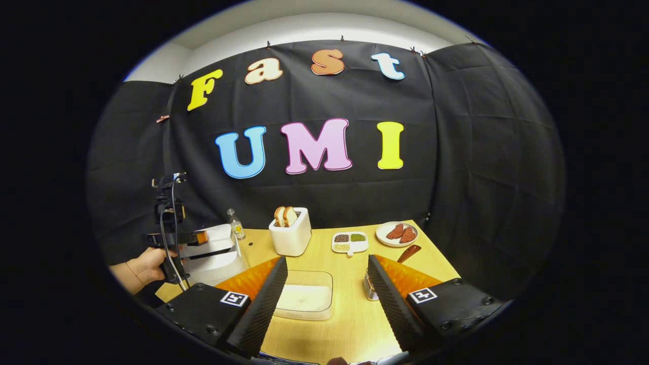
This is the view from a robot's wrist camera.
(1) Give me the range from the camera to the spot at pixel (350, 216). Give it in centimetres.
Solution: 94.3
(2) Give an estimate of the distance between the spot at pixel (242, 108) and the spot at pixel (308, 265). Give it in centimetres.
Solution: 95.8
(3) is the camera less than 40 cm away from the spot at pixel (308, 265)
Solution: no
